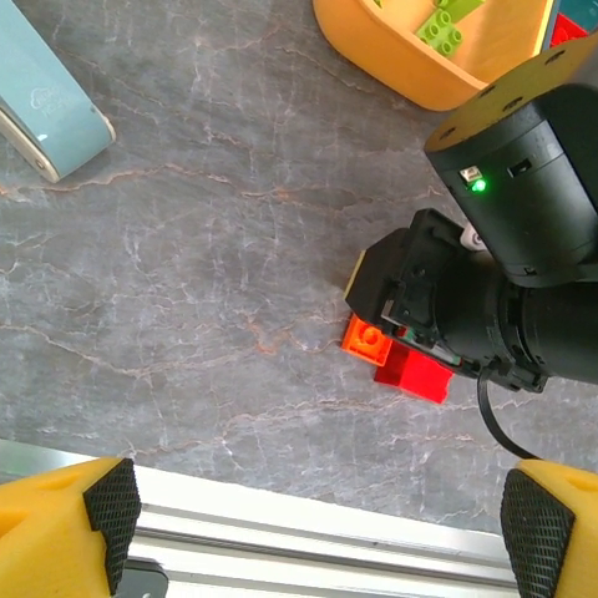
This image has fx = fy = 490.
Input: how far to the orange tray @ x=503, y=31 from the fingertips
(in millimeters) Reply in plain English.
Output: The straight-line distance between the gripper tips and the orange tray @ x=503, y=31 is 398 mm.
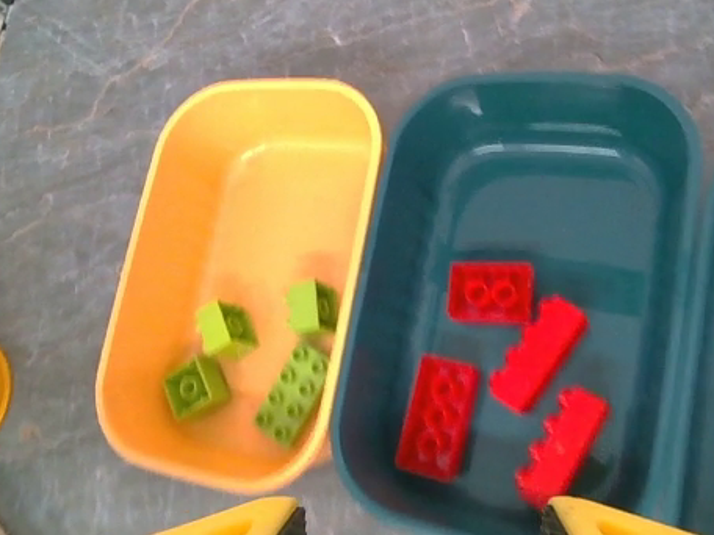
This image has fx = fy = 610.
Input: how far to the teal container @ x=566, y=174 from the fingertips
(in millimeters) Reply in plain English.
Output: The straight-line distance between the gripper tips and the teal container @ x=566, y=174 is 313 mm.
